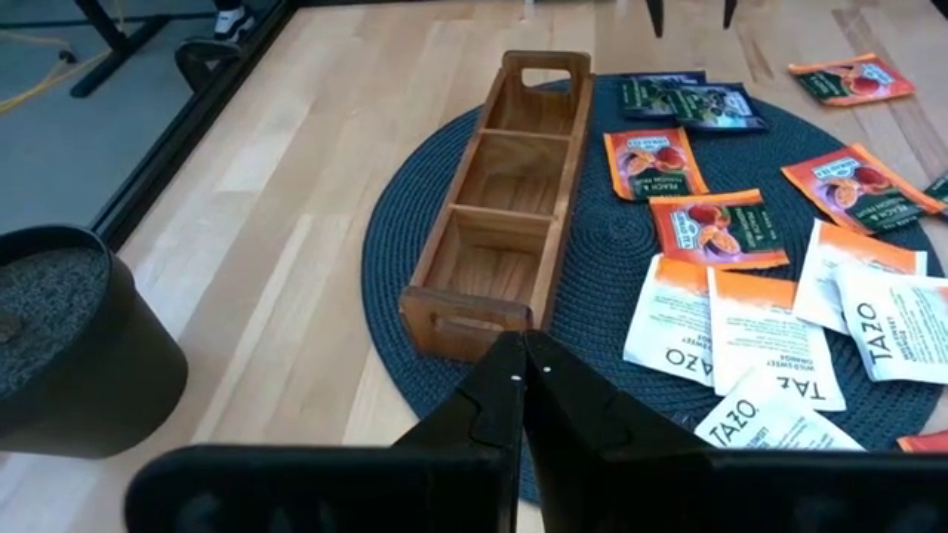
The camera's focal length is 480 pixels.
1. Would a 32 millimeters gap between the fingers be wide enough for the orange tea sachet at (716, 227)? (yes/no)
No
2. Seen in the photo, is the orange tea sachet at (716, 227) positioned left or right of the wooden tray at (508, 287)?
Right
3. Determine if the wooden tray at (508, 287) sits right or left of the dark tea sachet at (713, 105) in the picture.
Left
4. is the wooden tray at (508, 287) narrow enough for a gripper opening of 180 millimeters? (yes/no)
Yes
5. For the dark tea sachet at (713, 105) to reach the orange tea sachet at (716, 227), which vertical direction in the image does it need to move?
Down
